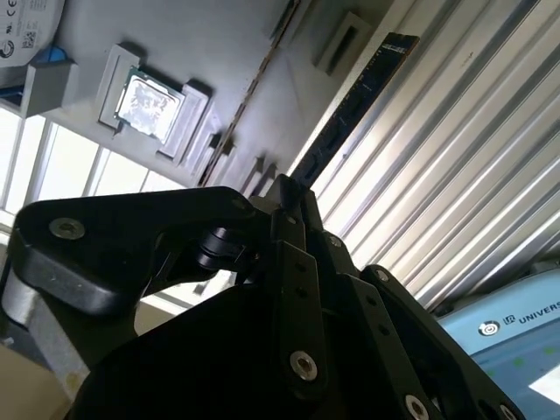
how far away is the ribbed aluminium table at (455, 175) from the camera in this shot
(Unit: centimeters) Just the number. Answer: 26.7
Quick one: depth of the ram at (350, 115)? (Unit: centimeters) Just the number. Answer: 13.2
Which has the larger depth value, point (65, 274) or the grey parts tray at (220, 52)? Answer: grey parts tray at (220, 52)
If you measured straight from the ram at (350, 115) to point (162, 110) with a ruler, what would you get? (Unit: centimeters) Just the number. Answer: 14.2
